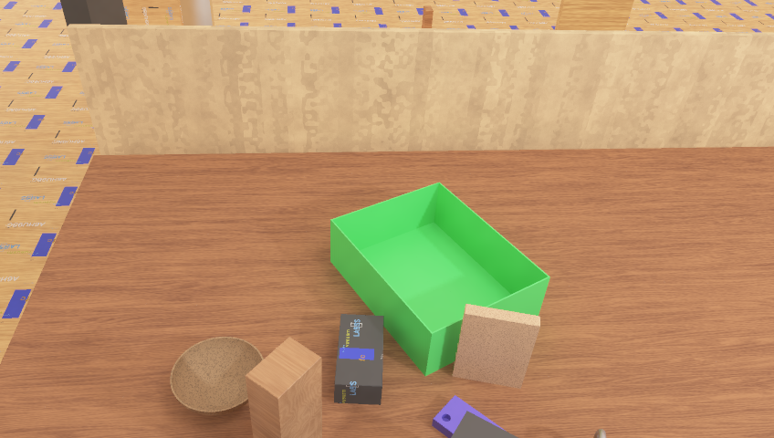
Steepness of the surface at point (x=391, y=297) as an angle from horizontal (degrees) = 90
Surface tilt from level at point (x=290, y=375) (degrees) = 0
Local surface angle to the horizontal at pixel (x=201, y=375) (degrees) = 37
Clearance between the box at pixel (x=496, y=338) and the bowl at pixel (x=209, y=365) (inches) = 11
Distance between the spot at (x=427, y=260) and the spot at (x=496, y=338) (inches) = 11
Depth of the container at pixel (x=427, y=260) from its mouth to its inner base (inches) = 4
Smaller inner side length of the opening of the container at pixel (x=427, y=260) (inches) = 9
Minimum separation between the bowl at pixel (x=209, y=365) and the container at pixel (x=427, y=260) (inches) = 8
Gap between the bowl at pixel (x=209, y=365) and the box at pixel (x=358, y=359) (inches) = 4
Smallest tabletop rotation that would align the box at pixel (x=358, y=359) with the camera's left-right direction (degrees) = 89
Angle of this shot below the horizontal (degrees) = 39
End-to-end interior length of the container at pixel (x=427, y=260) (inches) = 11
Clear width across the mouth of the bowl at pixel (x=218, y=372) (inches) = 5
